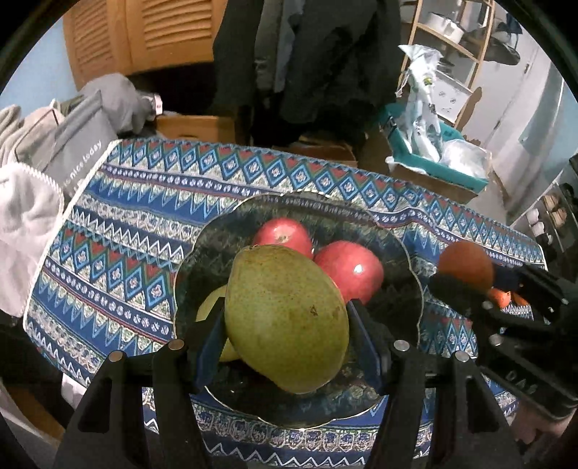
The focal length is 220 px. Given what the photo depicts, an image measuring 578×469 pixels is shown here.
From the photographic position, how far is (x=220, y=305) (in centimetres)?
10.2

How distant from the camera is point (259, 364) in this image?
0.276ft

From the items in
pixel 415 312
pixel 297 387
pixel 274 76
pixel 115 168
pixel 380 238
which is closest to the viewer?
pixel 297 387

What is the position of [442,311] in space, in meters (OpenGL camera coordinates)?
(0.200, -0.088, -0.225)

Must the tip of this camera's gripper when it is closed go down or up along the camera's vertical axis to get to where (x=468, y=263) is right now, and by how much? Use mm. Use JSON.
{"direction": "up", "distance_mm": 22}

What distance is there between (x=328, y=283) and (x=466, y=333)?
0.295m

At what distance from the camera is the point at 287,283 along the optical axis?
0.089 metres

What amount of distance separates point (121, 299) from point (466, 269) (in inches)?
13.35

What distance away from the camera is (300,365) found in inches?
3.21

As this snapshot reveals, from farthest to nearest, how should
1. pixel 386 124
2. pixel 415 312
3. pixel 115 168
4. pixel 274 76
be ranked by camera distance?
1. pixel 386 124
2. pixel 274 76
3. pixel 115 168
4. pixel 415 312

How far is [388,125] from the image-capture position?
496 millimetres

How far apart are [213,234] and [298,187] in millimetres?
141

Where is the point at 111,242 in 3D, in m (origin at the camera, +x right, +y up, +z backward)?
(-0.249, 0.001, -0.241)

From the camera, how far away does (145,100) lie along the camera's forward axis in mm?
496

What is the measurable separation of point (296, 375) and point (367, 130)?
27.99 inches

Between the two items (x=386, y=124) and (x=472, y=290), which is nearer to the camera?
(x=472, y=290)

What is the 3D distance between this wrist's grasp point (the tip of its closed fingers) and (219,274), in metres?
0.142

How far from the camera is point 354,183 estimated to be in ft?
1.045

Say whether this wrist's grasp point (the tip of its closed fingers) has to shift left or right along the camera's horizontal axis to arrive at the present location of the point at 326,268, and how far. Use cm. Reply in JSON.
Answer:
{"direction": "right", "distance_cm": 3.6}

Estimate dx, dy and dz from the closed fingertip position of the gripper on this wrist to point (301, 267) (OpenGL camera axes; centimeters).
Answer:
(0.6, 2.4, 3.4)

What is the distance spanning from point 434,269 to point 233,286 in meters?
0.270

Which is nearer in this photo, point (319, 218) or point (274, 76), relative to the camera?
point (319, 218)

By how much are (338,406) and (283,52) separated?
2.045 ft

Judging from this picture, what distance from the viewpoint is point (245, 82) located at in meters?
0.440

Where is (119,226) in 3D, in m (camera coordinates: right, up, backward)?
(-0.244, 0.025, -0.255)

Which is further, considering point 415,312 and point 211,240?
point 211,240

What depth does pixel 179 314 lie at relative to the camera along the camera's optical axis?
17.4 centimetres
